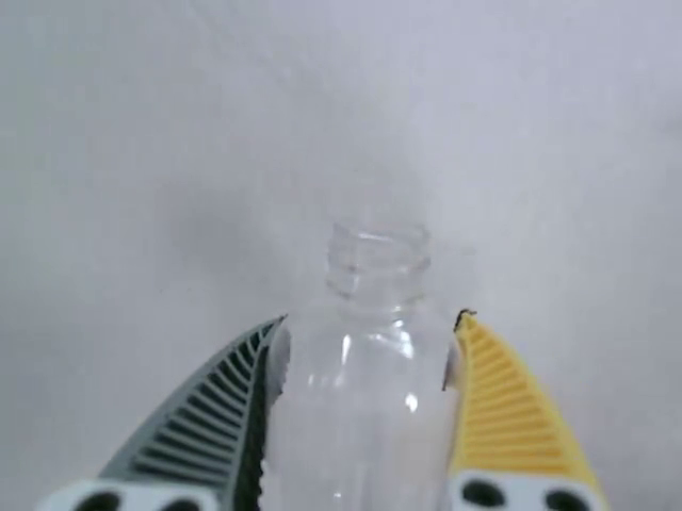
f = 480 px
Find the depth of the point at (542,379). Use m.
0.144

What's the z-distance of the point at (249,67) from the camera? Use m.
0.131

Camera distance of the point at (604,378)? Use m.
0.145

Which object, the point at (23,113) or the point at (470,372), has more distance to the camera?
point at (23,113)

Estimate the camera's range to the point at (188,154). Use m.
0.132

